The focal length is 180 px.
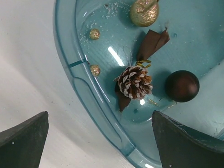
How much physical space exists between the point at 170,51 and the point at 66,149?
0.216 metres

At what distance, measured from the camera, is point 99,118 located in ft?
0.555

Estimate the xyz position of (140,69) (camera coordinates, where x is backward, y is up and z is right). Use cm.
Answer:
(-23.2, 1.9, 3.6)

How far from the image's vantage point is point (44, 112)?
14.0 centimetres

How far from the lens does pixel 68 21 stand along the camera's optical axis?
0.143m

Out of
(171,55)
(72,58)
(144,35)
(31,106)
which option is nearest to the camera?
(72,58)

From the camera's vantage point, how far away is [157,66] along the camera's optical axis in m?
0.281

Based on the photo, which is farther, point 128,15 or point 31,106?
point 128,15

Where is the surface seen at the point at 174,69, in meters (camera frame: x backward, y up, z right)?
(-0.295, 0.023, 0.101)

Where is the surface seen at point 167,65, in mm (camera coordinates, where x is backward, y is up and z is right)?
(-289, 29, 88)

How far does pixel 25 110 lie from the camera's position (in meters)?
0.208

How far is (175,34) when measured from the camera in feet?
0.953

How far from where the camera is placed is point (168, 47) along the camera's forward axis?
287 mm

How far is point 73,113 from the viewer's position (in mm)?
232

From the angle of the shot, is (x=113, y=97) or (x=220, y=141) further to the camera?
(x=113, y=97)

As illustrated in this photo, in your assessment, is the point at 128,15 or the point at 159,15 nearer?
the point at 128,15

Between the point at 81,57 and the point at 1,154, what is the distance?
3.76 inches

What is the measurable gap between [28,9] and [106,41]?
0.333 ft

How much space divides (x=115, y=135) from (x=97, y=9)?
161mm

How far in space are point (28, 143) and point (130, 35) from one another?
20.2 centimetres

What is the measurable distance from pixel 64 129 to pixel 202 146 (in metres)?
0.185

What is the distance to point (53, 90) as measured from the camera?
220 millimetres

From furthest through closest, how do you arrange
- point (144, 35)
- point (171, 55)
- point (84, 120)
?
point (171, 55), point (144, 35), point (84, 120)
